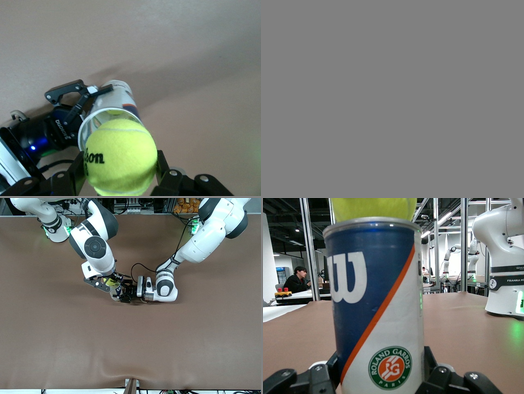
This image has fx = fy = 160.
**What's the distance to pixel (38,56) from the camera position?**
Close to 34.4 centimeters.

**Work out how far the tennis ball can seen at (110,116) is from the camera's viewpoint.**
About 18.8 centimeters from the camera.

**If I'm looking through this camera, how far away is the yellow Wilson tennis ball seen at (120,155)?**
It's roughly 12.0 centimeters from the lens.

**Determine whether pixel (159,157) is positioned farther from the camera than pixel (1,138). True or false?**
false

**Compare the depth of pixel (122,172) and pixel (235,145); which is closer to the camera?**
It looks like pixel (122,172) is nearer.

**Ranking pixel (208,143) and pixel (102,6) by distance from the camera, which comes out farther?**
Pixel (208,143), it's more distant.

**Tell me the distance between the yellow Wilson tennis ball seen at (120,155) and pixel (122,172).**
Around 1.2 centimeters, point to point.

